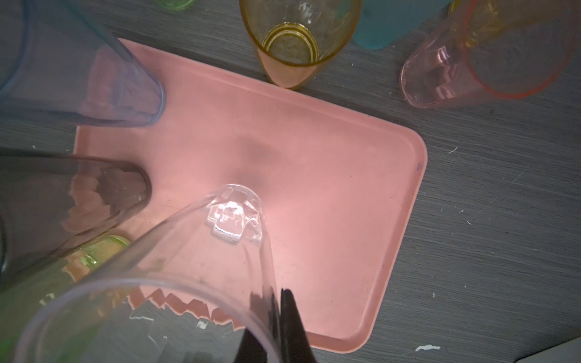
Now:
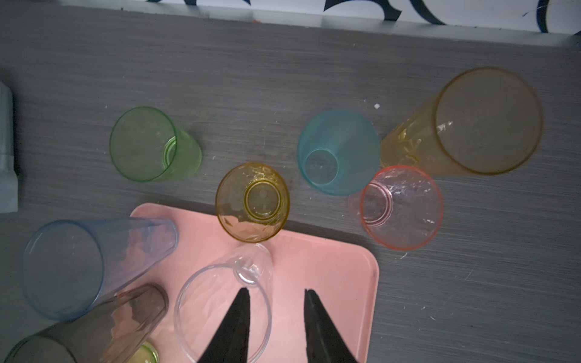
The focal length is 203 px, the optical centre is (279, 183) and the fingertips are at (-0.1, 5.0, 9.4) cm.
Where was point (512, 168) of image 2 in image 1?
out of view
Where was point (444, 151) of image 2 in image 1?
out of view
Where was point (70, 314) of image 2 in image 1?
out of view
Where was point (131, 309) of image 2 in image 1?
[98, 185]
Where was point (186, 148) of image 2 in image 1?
out of view
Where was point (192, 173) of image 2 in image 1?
[185, 5]
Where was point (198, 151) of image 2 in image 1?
out of view
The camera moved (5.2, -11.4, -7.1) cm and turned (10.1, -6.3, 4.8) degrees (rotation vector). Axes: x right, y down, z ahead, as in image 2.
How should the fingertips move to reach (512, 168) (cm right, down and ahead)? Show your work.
Match in image 1: out of view, so can't triangulate
Depth: about 16.3 cm
Right of the camera = (x - centre x) * depth / focal length = (512 - 279) * 16.3 / 203 = 18.7 cm
Down from the camera = (y - centre y) * depth / focal length = (168 - 183) * 16.3 / 203 = -1.2 cm
Offset = (right, down, depth) - fingertips = (18.7, -1.2, 16.3) - (-0.1, 5.0, 9.4) = (18.8, -6.2, 6.9) cm
Is that point where the fingertips would close? no
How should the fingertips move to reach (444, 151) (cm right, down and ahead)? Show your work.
Match in image 1: out of view, so can't triangulate
Depth: about 16.7 cm
Right of the camera: about 13.7 cm
Down from the camera: about -2.5 cm
Offset = (right, down, depth) - fingertips = (13.7, -2.5, 16.7) - (-0.1, 5.0, 9.4) = (13.8, -7.5, 7.3) cm
Is that point where the fingertips would close? no
